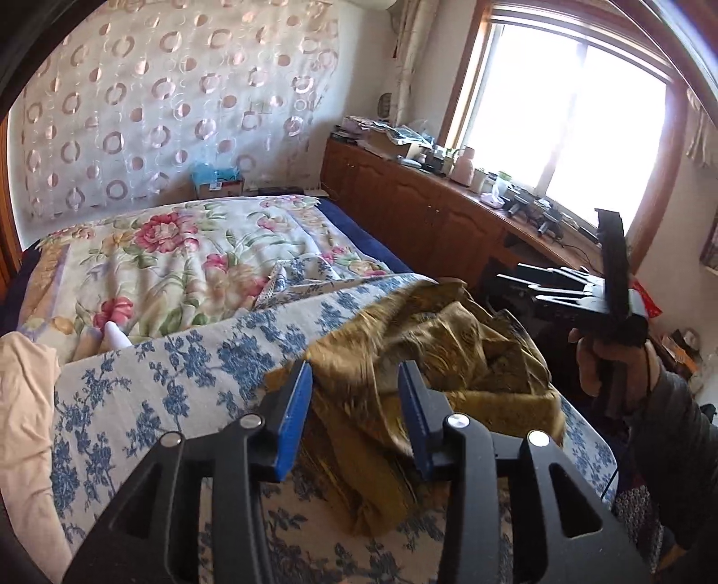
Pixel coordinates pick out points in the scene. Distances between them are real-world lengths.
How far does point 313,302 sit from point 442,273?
124.2cm

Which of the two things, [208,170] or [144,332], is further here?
[208,170]

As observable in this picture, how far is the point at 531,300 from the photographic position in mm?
211

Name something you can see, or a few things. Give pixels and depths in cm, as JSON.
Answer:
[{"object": "blue-flowered cloth", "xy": [188, 359], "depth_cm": 22.4}]

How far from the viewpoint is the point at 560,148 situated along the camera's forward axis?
1.097 metres

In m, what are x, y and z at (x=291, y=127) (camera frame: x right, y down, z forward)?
(-0.457, -1.206, 1.643)

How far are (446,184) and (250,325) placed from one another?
4.486 feet

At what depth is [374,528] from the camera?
0.138 m

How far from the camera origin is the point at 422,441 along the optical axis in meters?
0.074

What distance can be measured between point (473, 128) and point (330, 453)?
6.648ft

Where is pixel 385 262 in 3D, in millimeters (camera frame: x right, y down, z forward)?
(105, -134, 1009)

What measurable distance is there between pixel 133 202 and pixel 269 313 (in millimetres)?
1778

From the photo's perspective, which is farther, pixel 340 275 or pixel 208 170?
pixel 208 170

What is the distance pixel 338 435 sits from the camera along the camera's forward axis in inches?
6.72

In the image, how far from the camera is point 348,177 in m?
1.857

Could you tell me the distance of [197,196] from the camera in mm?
1492

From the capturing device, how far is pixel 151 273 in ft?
2.112

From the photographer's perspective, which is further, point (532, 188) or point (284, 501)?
point (532, 188)
